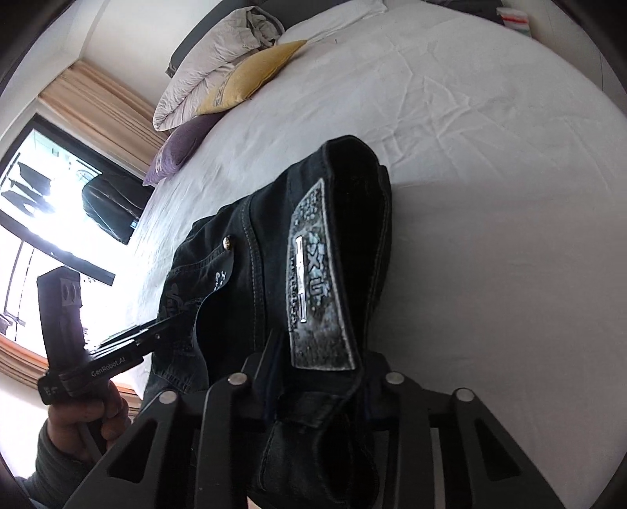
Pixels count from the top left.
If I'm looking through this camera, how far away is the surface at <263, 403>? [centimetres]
Roughly 6.9 cm.

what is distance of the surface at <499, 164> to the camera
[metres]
Roughly 0.117 m.

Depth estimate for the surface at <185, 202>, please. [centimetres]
Roughly 51.6 cm.

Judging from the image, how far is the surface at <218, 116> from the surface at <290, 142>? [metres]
Roughly 0.915 m.

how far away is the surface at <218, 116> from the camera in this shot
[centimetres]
Roughly 90.3 cm.

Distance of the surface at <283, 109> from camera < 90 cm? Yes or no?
Yes.

